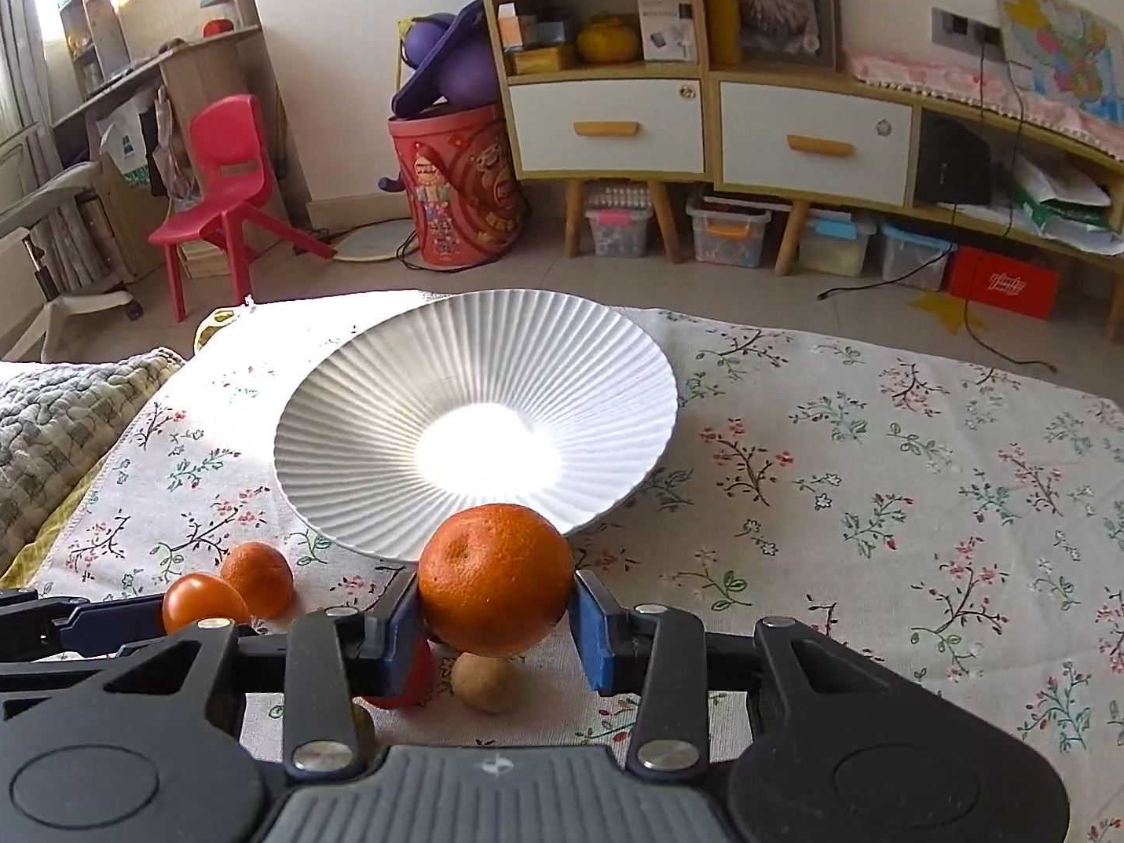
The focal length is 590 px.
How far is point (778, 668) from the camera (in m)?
0.073
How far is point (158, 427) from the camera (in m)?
0.377
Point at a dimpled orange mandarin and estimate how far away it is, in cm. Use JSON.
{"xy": [496, 580], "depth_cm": 12.4}
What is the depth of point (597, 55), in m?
0.948
